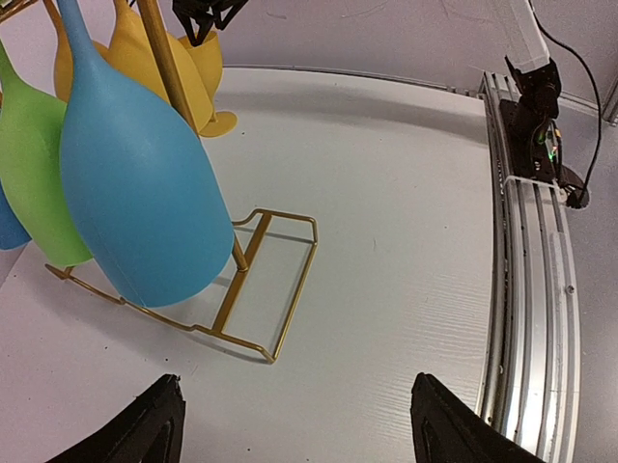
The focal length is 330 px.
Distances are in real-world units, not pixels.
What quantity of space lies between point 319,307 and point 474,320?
17.1 cm

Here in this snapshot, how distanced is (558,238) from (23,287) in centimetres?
78.9

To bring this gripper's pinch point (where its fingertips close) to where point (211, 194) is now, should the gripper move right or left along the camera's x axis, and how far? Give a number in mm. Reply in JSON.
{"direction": "left", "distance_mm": 45}

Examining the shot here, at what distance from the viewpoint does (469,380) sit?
27.5 cm

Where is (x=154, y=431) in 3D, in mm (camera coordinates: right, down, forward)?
(-39, 55, 71)

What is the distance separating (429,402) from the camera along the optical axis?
7.9cm

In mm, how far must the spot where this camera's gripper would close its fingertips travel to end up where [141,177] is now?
102

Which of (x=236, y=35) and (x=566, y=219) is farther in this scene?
(x=236, y=35)

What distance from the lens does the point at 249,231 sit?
0.410m

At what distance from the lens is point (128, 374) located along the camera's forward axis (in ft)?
1.024

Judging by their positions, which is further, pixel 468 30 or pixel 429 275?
pixel 468 30

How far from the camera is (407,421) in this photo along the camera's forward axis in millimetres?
262

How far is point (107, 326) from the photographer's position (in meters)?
0.349

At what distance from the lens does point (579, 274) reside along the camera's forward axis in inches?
12.11

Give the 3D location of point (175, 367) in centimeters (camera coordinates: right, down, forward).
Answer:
(-13.4, 15.3, 31.5)

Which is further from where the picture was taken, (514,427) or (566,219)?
(566,219)

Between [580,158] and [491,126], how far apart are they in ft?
0.583

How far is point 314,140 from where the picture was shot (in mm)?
500

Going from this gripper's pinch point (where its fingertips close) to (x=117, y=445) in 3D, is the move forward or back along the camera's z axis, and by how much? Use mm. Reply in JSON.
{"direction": "back", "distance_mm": 40}

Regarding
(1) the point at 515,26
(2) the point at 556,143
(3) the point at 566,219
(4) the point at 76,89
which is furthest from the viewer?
(2) the point at 556,143

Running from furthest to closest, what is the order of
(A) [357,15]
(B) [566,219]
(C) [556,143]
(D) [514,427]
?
(A) [357,15], (C) [556,143], (B) [566,219], (D) [514,427]

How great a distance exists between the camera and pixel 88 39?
0.102 meters

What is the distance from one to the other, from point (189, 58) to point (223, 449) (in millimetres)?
359

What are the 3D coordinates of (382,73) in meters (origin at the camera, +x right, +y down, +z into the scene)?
(0.176, -0.323, 0.634)

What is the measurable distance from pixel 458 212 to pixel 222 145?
0.373 meters

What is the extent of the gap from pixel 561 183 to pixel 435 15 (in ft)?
1.238

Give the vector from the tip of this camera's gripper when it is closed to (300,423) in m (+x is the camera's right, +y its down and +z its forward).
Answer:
(0.001, 0.135, 0.180)
